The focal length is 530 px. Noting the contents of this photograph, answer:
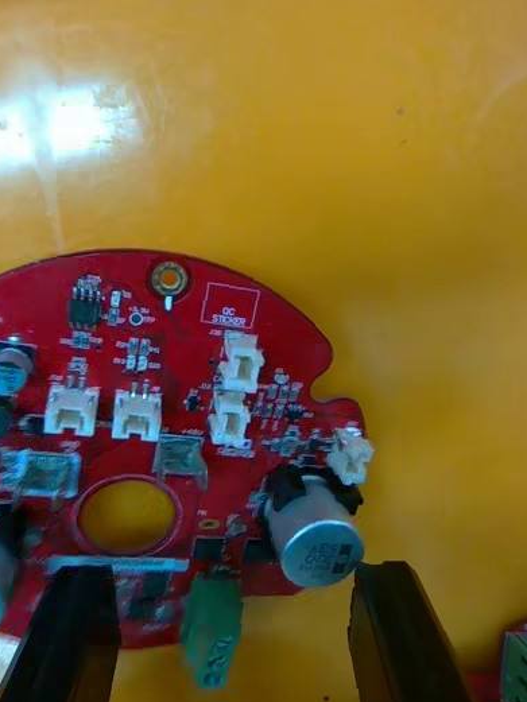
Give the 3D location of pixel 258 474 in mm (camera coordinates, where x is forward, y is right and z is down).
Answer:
(104, -1, 24)

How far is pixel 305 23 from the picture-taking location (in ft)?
0.312

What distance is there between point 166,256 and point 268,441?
0.130 ft

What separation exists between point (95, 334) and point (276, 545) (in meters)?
0.050

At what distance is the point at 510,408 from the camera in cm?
12.1

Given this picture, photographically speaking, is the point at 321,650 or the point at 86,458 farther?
the point at 321,650

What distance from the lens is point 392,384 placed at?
0.379 feet

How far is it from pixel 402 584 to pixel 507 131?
8.8cm

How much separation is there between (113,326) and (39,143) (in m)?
0.037

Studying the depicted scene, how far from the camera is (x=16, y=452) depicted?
0.311 ft

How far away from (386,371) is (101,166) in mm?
71

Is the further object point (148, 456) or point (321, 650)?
point (321, 650)

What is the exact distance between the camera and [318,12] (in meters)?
0.095

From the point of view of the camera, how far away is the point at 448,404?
0.119m

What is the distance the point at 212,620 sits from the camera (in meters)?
0.105

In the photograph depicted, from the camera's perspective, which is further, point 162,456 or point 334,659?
point 334,659

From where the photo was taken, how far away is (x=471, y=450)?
0.122 metres

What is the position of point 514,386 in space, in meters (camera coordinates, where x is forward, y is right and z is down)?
(0.120, 0.055, 0.008)

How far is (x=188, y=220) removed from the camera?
0.101 meters

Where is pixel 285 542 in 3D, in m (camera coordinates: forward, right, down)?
(0.095, 0.004, 0.034)

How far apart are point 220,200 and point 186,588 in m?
0.080
